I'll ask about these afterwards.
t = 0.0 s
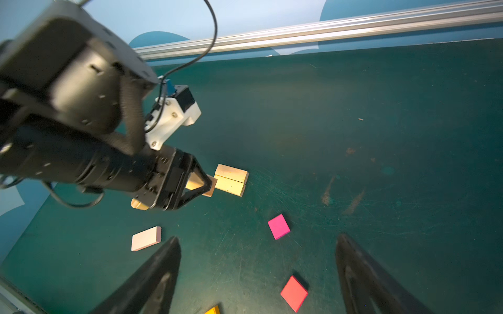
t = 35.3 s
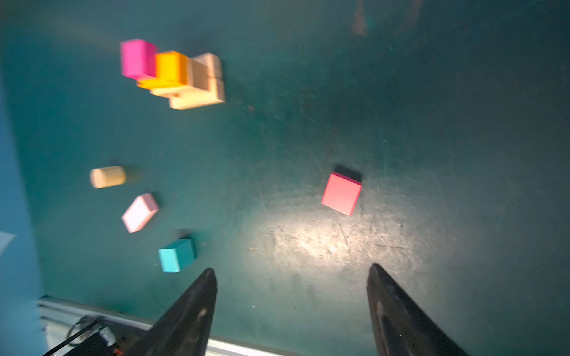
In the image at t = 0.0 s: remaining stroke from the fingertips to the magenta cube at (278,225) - 6.3 in
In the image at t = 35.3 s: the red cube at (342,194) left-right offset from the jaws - right: 2.2 in
